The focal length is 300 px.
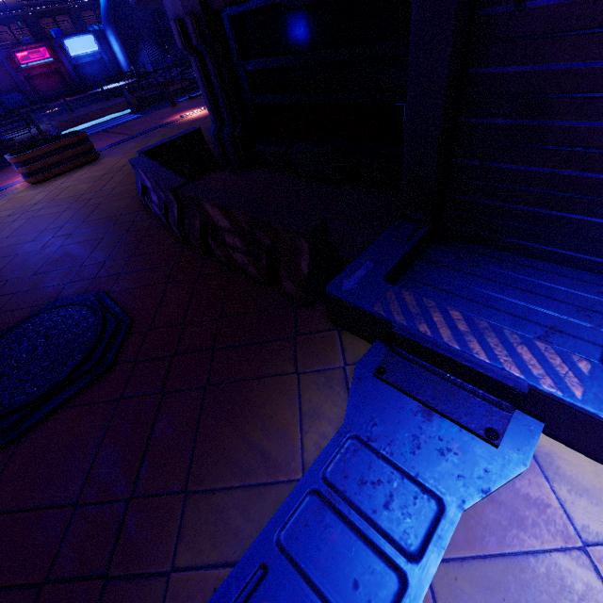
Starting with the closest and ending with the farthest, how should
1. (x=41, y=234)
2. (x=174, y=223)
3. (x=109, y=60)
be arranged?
(x=174, y=223) → (x=41, y=234) → (x=109, y=60)

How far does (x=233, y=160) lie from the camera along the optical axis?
6.84 metres

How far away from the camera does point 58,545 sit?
7.02ft

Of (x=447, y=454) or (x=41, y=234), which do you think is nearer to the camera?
(x=447, y=454)

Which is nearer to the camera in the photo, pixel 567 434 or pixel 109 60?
pixel 567 434

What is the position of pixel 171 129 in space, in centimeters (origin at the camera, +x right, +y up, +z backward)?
(-492, 649, -1138)

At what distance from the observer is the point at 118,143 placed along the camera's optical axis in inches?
440

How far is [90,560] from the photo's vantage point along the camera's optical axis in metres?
2.04

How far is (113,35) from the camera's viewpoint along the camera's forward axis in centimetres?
3450

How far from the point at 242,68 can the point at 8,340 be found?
585 cm

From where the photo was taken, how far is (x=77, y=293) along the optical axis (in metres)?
4.44

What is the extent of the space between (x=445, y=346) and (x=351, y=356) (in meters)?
0.86

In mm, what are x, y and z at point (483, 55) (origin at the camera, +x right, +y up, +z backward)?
(1431, 1934, -2367)

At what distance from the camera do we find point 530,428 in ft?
6.66

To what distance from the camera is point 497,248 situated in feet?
10.6

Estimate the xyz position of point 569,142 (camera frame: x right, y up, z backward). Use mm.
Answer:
(2084, 1234, -2344)

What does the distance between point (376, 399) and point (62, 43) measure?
49827 millimetres

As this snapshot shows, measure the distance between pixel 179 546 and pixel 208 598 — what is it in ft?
1.18

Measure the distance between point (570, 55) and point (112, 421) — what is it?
4617 mm

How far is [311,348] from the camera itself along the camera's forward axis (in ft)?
9.78

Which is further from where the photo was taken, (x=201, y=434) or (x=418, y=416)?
(x=201, y=434)

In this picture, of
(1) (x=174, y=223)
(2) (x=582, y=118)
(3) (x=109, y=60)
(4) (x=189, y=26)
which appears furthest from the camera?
(3) (x=109, y=60)

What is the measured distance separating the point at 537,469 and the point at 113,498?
3.02 m
